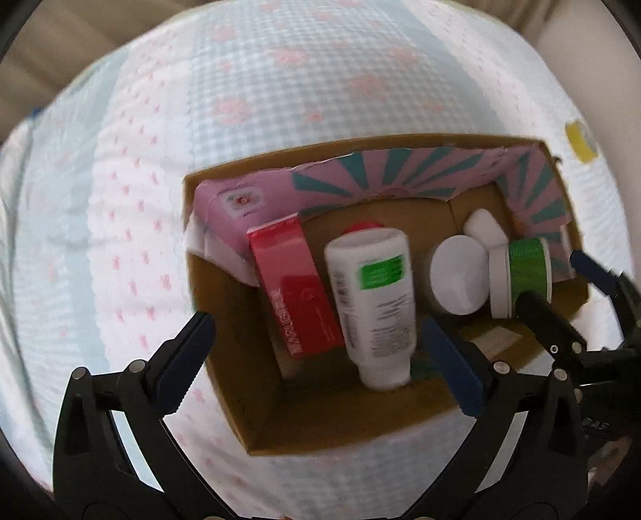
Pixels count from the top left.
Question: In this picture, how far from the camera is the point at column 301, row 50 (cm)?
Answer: 28.8 cm.

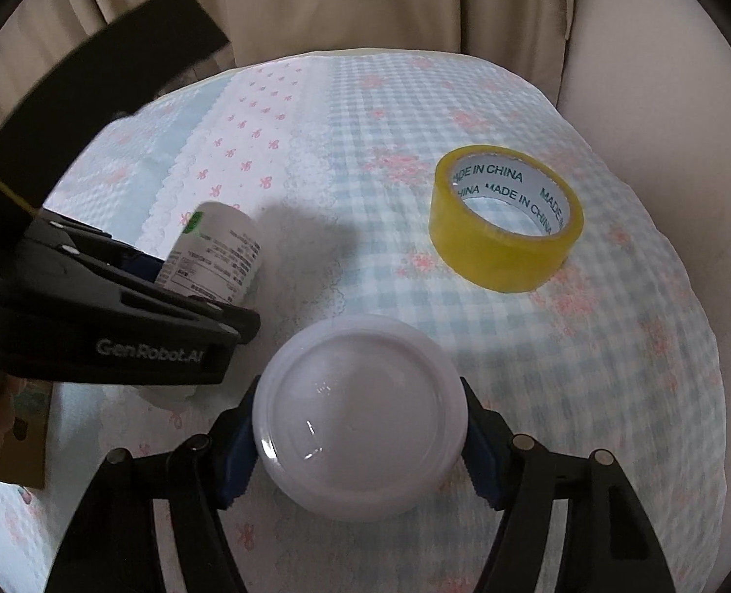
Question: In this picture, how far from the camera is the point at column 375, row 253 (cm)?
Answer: 17.8 cm.

